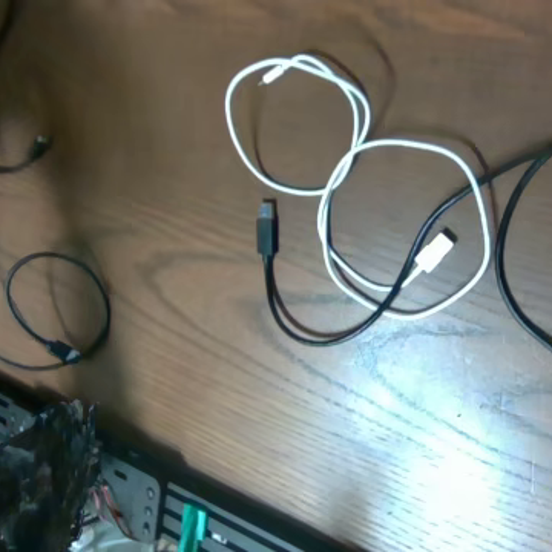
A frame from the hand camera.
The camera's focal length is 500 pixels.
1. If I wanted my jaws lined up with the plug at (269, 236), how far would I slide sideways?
left: 43 mm
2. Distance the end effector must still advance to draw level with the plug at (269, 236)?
283 mm
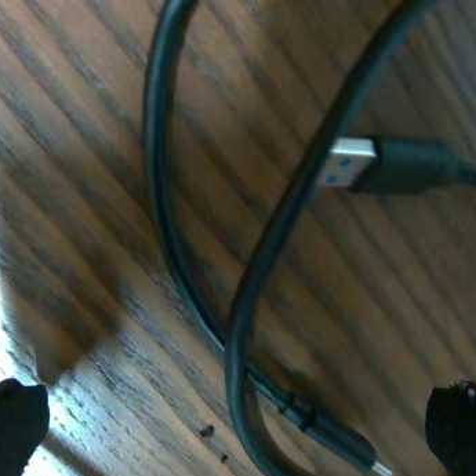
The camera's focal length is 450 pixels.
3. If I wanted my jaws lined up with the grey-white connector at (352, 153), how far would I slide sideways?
right: 26 mm
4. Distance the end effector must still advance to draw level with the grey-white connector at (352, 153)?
28 mm
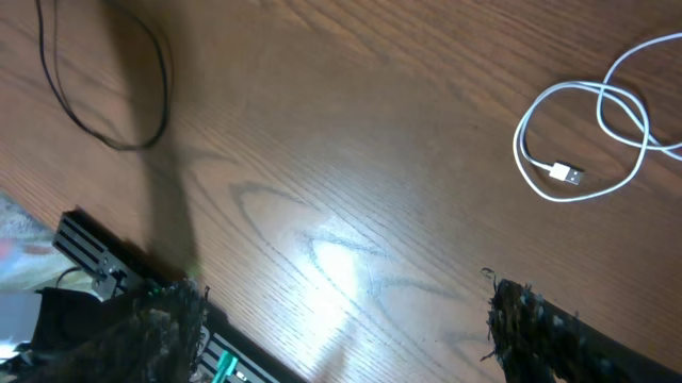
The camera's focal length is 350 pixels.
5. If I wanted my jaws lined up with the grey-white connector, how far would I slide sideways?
right: 214 mm
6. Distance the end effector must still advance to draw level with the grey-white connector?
231 mm
